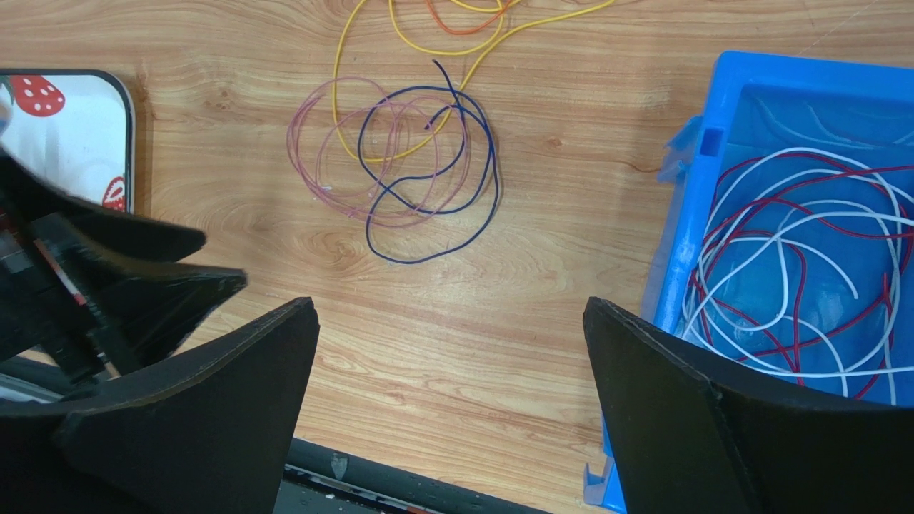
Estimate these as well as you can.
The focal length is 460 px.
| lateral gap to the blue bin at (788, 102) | Right by 14 cm |
